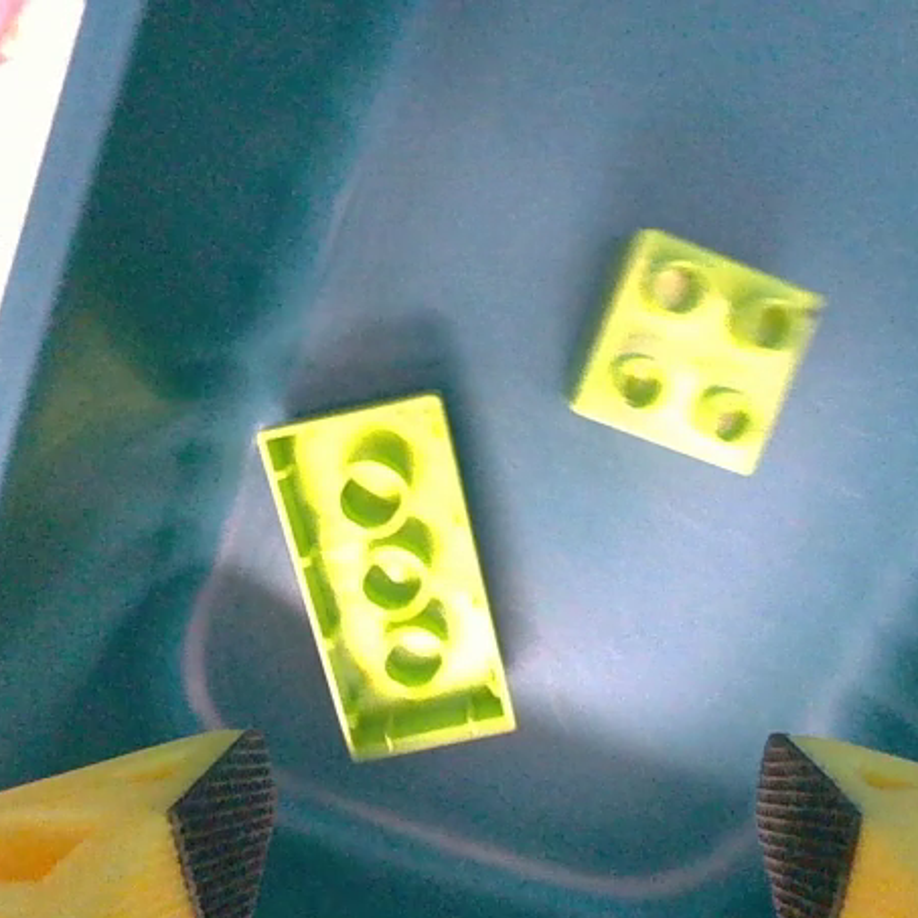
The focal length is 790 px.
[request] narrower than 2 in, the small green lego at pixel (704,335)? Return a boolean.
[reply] True
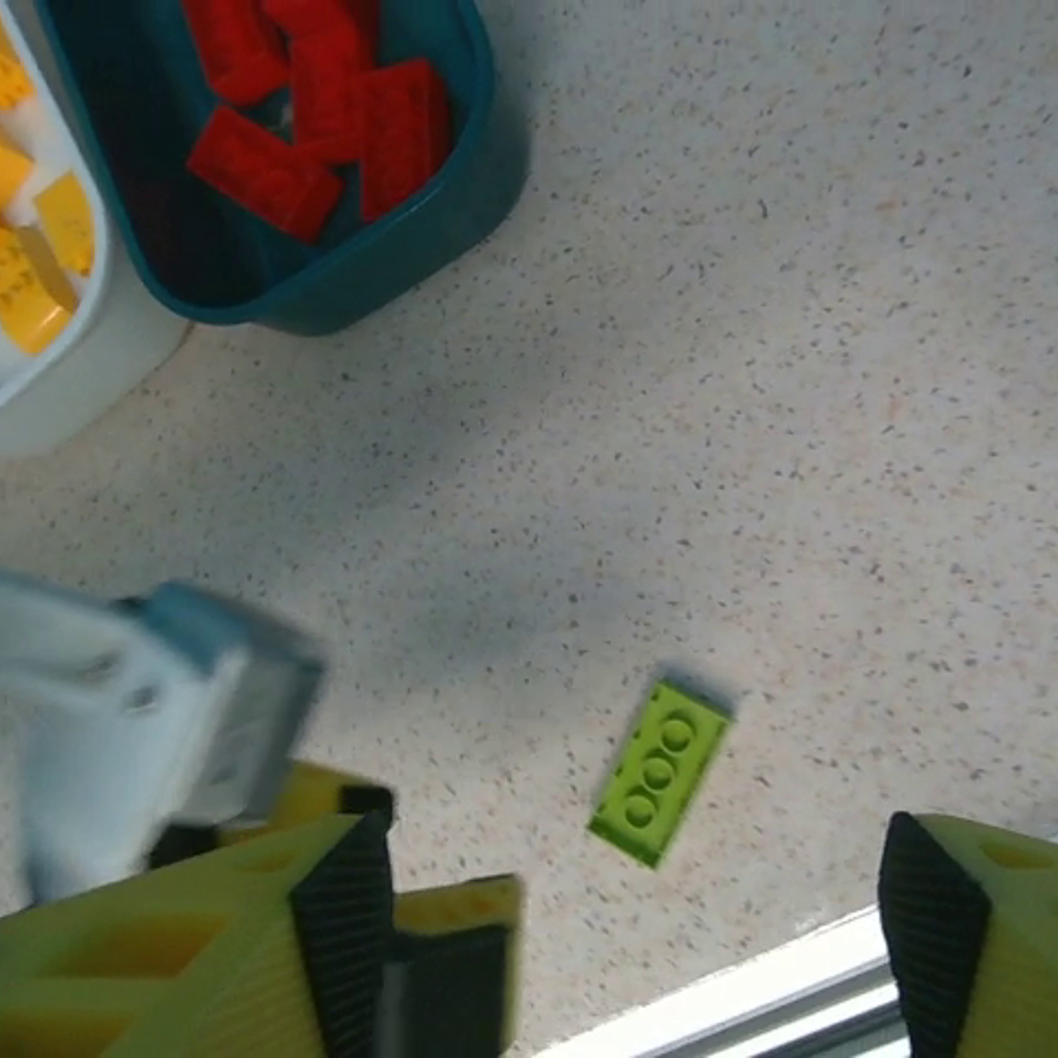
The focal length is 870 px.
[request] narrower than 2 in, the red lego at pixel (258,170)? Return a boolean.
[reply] True
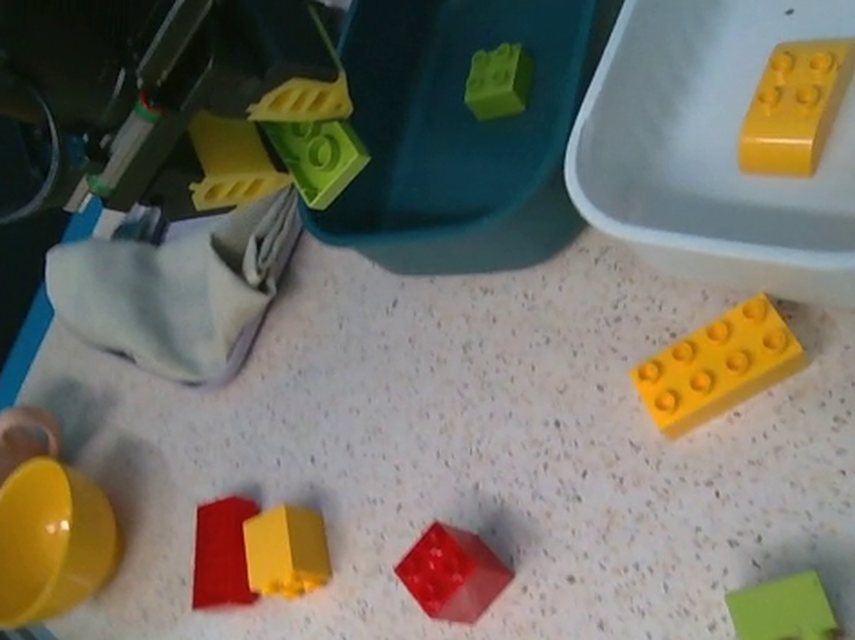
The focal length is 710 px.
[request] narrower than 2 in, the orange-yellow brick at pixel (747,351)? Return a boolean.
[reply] True
